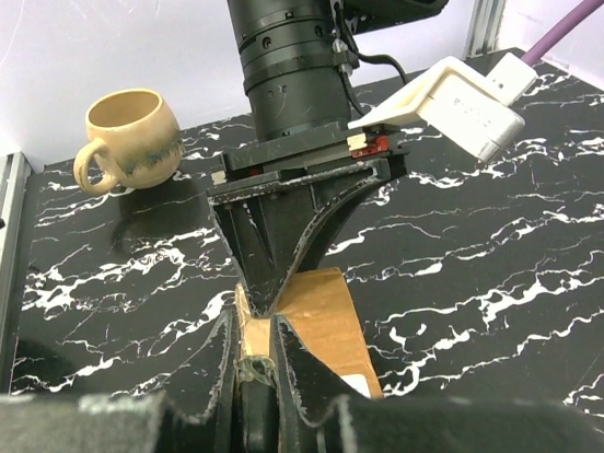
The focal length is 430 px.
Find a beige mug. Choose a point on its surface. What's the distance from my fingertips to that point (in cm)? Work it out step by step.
Where the fingertips would meet: pixel (255, 323), depth ≈ 14.9 cm
Beige mug: pixel (132, 130), depth ≈ 43.4 cm
Ahead = object depth - fingertip depth = 43.4 - 14.9 = 28.5 cm
Right of the fingertips ≈ -12.8 cm
Down from the fingertips ≈ -15.8 cm
Total distance = sqrt(ahead^2 + right^2 + down^2) = sqrt(28.5^2 + (-12.8)^2 + (-15.8)^2) = 35.0 cm
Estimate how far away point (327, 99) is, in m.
0.230
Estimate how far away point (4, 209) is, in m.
0.516
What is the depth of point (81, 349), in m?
0.360
